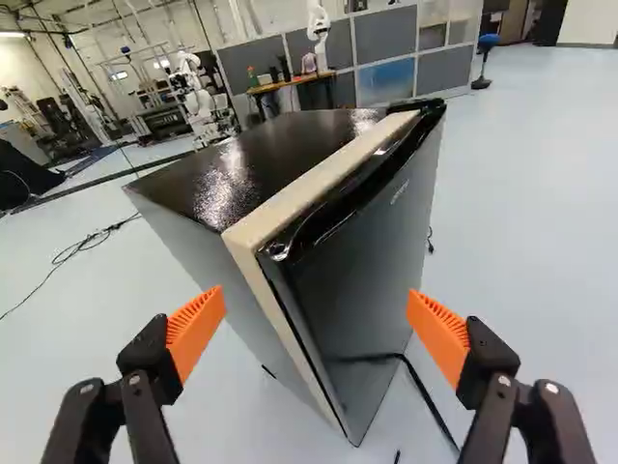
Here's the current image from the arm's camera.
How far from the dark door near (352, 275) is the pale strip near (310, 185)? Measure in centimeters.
12.7 cm.

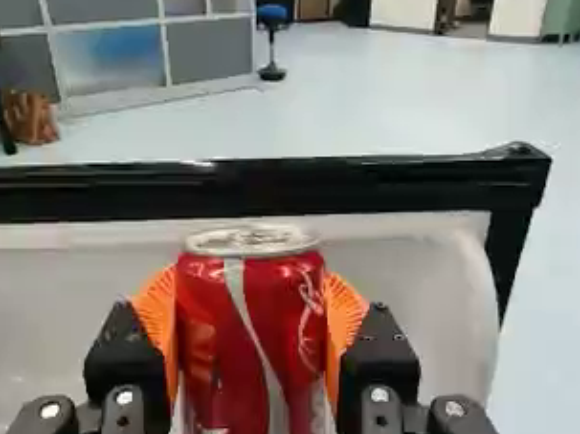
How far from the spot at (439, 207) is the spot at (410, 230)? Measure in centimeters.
2.3 cm.

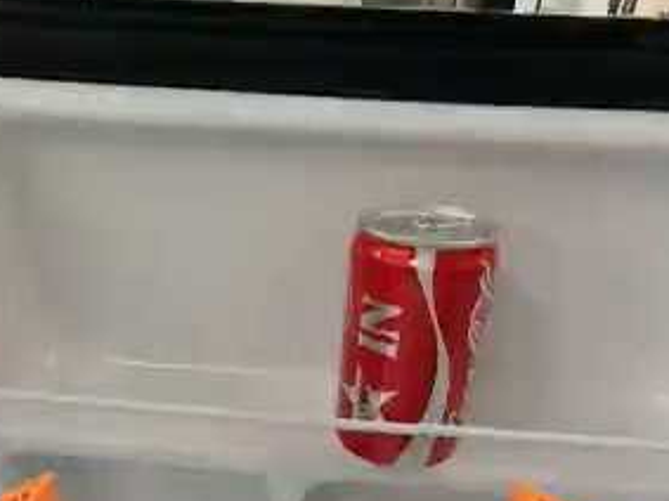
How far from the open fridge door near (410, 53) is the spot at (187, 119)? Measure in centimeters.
9.1 cm.

